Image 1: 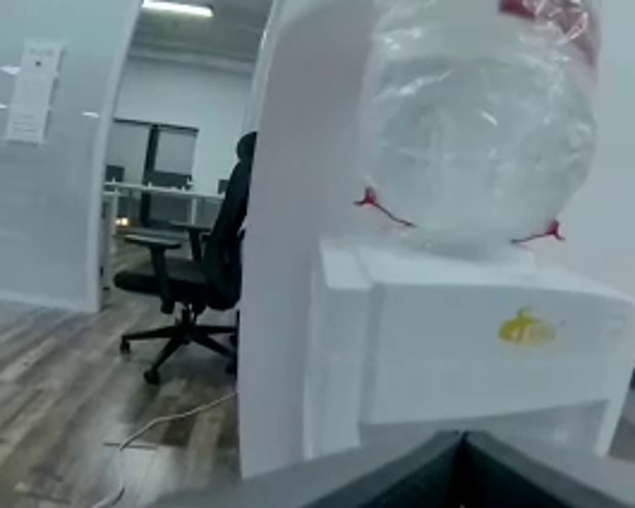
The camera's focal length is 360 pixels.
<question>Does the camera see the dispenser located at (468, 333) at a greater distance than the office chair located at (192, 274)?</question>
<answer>No</answer>
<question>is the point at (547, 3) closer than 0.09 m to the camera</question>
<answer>No</answer>
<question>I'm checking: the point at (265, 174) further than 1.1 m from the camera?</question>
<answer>No</answer>
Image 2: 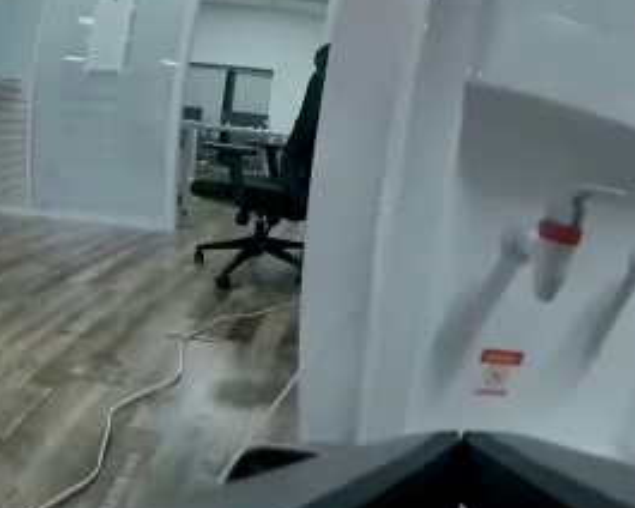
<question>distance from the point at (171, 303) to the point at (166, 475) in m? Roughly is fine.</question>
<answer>0.81</answer>
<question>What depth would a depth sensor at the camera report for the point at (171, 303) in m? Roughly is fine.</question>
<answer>1.45</answer>
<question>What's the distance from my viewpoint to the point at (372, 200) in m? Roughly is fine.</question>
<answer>0.45</answer>
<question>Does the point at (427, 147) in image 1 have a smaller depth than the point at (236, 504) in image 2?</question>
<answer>No</answer>
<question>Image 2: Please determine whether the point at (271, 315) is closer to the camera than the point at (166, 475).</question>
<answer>No</answer>
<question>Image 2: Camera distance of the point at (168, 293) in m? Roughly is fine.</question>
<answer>1.53</answer>
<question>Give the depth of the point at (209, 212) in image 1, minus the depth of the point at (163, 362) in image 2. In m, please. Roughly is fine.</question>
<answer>3.23</answer>
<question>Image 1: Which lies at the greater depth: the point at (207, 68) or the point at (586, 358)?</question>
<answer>point at (207, 68)</answer>
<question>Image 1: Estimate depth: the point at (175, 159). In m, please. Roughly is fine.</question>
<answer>4.39</answer>
